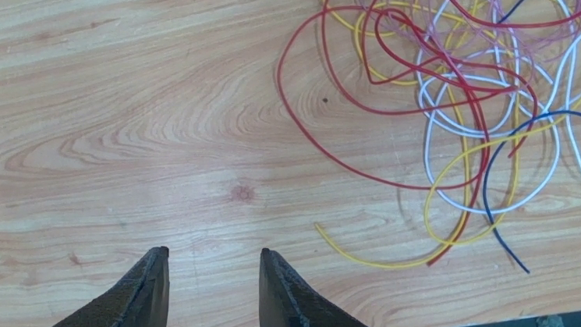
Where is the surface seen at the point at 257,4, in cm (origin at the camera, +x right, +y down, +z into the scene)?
(-2.4, -10.8, 35.4)

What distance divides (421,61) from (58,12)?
0.254 m

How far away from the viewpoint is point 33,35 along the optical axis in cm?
34.6

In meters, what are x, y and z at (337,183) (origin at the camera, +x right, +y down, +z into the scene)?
(0.031, 0.014, 0.356)

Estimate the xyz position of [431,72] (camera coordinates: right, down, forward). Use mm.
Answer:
(90, -58, 352)

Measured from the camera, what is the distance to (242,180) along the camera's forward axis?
1.159ft

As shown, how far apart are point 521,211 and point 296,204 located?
14.9 centimetres

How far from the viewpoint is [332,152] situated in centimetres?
35.6

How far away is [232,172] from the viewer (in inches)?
13.90

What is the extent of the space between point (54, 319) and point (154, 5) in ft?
0.785

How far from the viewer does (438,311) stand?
36.0cm

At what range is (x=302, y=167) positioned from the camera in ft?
1.166

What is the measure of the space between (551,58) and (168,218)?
0.277m

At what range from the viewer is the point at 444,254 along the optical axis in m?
0.357

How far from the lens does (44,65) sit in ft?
1.138

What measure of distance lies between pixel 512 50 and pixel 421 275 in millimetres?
160

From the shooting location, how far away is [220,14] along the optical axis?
13.89 inches

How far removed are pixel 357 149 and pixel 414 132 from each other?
0.129 ft
